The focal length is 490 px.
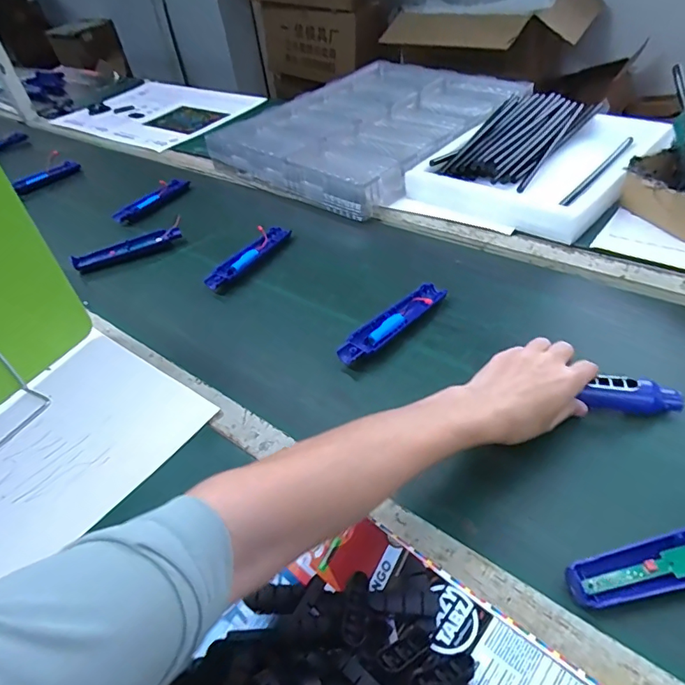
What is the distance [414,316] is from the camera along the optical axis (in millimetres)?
594

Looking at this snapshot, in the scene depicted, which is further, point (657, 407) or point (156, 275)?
point (156, 275)

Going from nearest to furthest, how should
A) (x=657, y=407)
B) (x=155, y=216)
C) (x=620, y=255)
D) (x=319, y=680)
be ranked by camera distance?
(x=319, y=680) → (x=657, y=407) → (x=620, y=255) → (x=155, y=216)

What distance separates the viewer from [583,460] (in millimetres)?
466

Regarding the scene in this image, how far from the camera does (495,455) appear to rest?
459 mm

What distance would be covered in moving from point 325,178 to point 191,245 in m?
0.253

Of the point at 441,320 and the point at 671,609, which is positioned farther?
the point at 441,320

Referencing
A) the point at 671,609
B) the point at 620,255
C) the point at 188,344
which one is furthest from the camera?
the point at 188,344

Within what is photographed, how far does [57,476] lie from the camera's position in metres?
0.486

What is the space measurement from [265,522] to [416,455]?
120 mm

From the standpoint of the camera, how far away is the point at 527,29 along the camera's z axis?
5.561 ft

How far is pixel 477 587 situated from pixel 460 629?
3.8 centimetres

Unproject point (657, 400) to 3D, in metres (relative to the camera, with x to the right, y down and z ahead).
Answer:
(0.295, 0.055, 0.454)

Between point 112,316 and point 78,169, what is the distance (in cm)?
62.6

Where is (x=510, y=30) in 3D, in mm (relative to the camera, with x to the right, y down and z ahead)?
(586, -1088, 1691)

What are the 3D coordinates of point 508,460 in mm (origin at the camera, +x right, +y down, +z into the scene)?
(158, 112, 461)

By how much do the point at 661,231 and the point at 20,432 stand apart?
82.6cm

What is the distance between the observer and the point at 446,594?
1.157 feet

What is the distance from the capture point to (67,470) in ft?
1.604

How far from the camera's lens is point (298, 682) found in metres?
0.282

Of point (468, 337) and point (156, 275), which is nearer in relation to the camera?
point (468, 337)

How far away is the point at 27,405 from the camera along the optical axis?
559mm

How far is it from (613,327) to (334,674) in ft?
1.565
